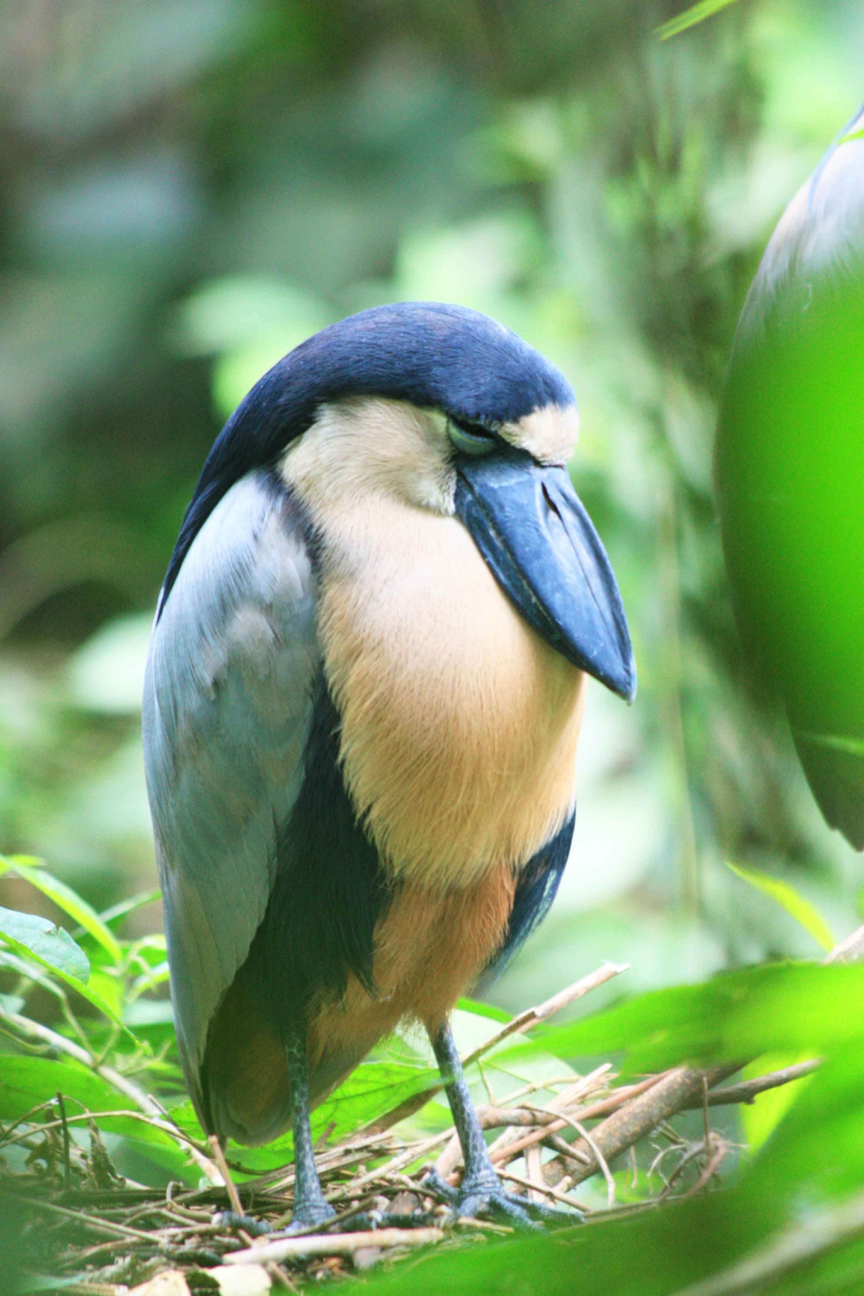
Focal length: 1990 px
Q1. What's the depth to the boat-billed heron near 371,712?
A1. 757 millimeters

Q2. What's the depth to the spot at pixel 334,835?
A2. 775 millimeters

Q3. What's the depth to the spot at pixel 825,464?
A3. 385 millimeters

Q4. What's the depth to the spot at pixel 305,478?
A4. 781 millimeters

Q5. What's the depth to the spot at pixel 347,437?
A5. 777 millimeters

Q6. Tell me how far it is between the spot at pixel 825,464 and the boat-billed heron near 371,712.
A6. 390 millimeters

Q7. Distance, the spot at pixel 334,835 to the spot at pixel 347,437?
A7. 155 millimeters

